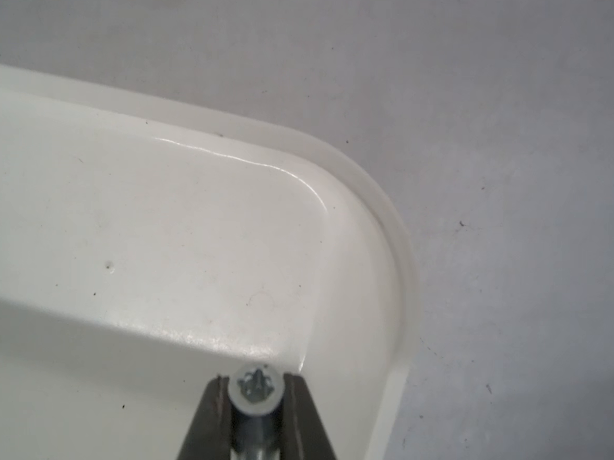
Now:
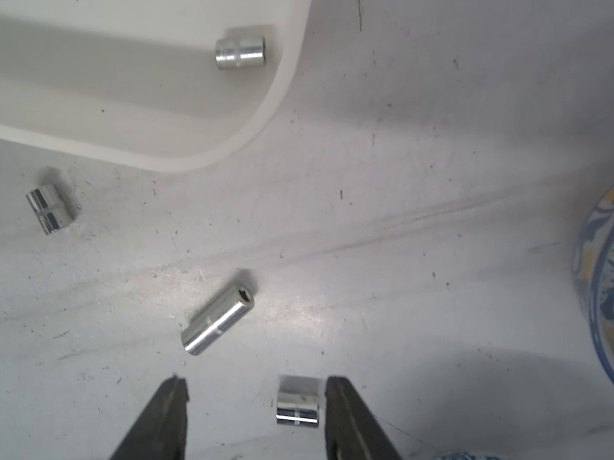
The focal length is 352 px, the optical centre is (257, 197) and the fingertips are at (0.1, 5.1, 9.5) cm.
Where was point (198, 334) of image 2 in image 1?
out of view
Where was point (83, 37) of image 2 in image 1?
[102, 329]
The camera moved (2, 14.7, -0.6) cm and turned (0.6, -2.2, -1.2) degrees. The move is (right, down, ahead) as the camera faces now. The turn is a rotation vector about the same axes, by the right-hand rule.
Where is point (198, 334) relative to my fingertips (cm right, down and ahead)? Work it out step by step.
In image 1: out of view, so can't triangulate
Depth ≈ 20.8 cm
Right of the camera ≈ -3.5 cm
Down from the camera ≈ 7.6 cm
Offset = (right, down, depth) - fingertips = (-3.5, 7.6, 20.8) - (0.1, 5.1, 9.5) = (-3.6, 2.5, 11.3) cm
Between the fingers? no
